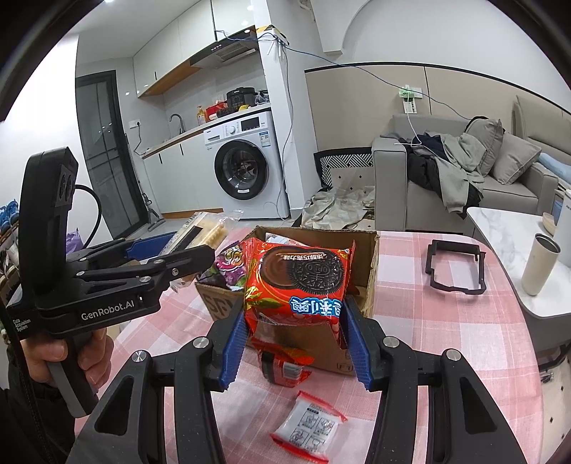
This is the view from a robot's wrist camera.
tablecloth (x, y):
column 428, row 321
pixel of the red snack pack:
column 286, row 368
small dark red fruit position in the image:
Can't see any small dark red fruit.
